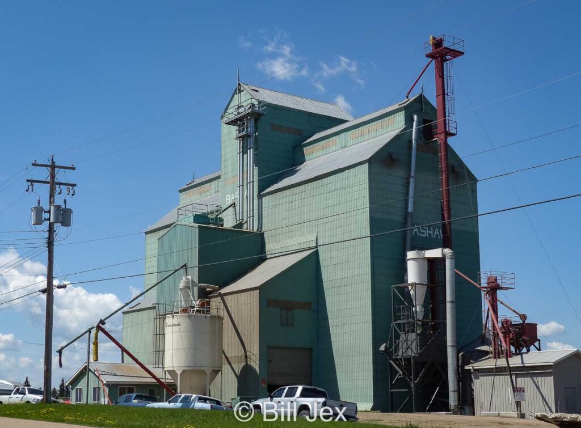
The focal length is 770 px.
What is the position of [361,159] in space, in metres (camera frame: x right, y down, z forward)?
(4.73, -3.62, 51.44)

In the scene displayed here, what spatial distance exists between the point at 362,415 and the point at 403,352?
5746mm

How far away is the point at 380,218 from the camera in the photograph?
5072cm

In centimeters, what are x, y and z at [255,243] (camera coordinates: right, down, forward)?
(-272, 226, 5934)

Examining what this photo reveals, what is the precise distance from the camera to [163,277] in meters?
61.2

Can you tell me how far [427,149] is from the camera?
54656 mm

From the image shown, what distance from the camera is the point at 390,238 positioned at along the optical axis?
5100 cm

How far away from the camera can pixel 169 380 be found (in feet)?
186

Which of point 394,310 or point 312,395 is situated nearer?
point 312,395

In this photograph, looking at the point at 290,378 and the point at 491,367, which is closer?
the point at 491,367

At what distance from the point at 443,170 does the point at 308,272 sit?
11577 mm

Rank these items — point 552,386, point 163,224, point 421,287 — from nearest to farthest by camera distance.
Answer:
1. point 552,386
2. point 421,287
3. point 163,224

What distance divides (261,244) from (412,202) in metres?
13.3

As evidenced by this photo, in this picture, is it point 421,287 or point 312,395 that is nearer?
point 312,395

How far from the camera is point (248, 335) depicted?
5184 centimetres

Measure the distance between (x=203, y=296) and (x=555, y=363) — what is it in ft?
84.5

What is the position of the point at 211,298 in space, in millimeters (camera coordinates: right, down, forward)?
(-5682, 6113, 55969)

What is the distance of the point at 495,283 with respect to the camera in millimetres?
44656

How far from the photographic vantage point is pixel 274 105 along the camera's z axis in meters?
63.2

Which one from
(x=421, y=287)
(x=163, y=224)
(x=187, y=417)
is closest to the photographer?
(x=187, y=417)

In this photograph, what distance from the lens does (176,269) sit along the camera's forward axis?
59.0m

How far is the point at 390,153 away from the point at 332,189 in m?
4.65

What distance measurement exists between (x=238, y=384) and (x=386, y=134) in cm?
2023
